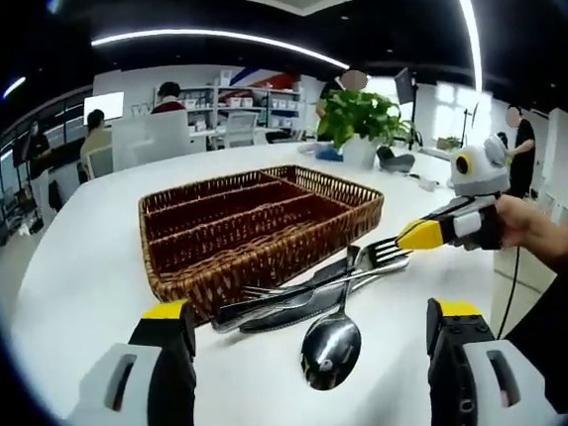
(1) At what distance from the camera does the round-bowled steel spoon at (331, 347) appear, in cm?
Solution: 13.2 cm
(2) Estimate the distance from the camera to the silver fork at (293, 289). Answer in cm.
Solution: 19.6 cm
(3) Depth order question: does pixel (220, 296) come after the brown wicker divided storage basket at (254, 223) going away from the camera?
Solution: no
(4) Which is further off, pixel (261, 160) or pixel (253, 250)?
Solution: pixel (261, 160)
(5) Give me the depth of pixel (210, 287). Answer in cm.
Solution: 15.4 cm
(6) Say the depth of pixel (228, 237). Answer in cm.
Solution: 24.8 cm
